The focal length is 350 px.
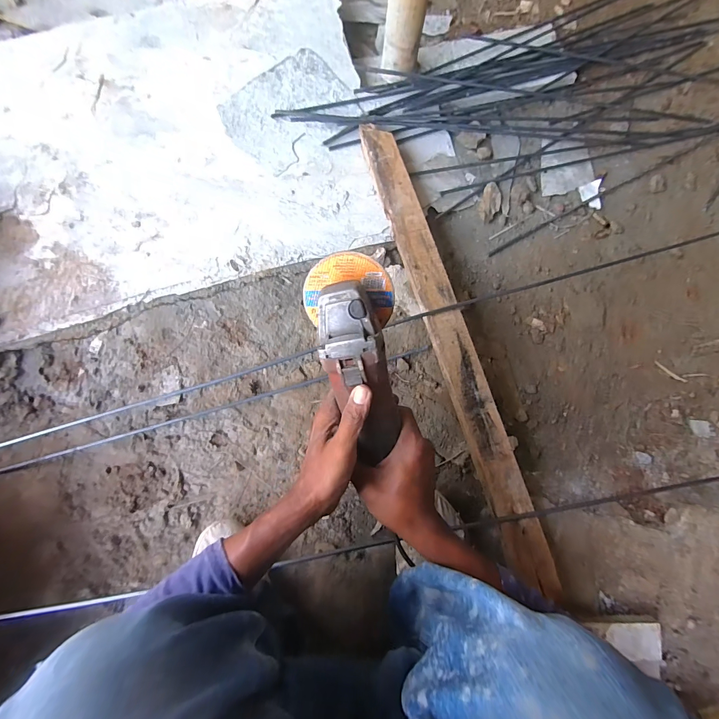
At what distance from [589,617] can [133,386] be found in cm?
79.1

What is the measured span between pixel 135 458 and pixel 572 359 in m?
0.803

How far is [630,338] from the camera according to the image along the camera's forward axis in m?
0.666

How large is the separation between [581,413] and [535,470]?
0.144 meters

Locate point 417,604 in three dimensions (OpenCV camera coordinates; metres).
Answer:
(0.069, 0.292, 0.413)

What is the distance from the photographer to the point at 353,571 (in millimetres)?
541

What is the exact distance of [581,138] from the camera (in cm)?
73.1

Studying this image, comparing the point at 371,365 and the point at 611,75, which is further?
the point at 611,75

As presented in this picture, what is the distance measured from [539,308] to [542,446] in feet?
0.849

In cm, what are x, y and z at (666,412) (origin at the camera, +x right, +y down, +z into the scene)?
(56.5, 9.8, 63.8)

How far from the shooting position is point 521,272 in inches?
27.03

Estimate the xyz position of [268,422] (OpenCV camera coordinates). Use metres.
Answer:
(-0.161, 0.111, 0.610)

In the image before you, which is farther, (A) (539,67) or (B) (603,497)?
(A) (539,67)

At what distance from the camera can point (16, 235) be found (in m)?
0.582

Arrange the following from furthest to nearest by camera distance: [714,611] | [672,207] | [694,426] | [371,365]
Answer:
[672,207]
[694,426]
[714,611]
[371,365]

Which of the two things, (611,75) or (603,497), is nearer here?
(603,497)

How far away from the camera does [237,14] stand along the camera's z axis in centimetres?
65.1

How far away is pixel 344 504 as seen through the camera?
582 millimetres

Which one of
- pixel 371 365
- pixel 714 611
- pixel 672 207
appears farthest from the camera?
pixel 672 207

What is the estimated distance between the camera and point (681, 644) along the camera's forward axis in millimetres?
508

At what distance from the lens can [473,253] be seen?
2.233 feet

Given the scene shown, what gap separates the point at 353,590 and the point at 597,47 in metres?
1.179

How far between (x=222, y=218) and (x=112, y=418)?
39.2 centimetres
